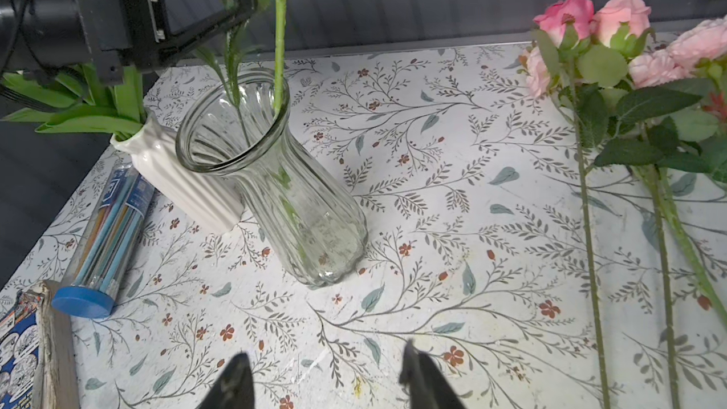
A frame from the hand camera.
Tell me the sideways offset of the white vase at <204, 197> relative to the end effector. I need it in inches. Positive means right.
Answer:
-6.3
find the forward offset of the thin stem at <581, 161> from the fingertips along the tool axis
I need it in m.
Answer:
0.255
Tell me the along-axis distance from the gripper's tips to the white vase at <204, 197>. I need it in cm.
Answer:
33.2
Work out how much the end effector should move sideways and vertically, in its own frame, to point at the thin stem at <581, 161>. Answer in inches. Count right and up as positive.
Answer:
[8.9, -2.9]
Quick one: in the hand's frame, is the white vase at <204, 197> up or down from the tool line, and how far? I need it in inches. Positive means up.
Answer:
-6.4
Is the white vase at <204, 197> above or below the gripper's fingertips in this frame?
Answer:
above
